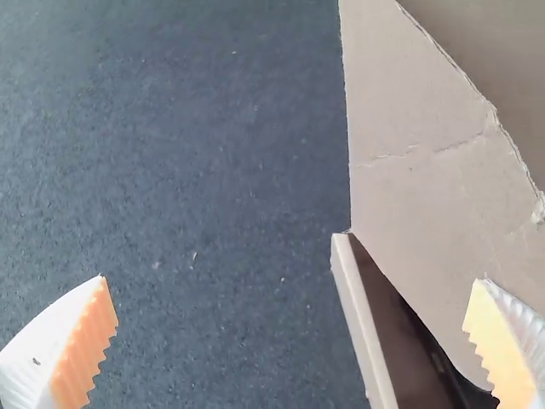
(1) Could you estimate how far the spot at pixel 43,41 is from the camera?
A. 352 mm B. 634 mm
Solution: A
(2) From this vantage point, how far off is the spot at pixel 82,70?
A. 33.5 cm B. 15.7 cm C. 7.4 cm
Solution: A
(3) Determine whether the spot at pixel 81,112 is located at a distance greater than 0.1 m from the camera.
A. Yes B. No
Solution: A
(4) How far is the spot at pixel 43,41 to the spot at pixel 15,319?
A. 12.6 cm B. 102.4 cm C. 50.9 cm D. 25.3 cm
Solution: D
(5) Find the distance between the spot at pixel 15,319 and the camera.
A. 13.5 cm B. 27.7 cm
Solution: B
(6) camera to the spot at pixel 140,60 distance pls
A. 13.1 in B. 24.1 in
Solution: A
